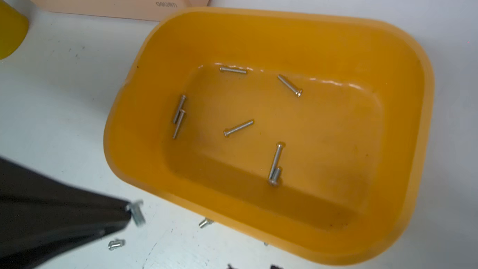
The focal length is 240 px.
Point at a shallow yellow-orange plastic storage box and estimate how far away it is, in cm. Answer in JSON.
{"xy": [353, 129], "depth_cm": 21.5}
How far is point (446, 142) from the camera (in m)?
0.196
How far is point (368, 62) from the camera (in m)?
0.199
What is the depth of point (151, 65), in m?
0.240
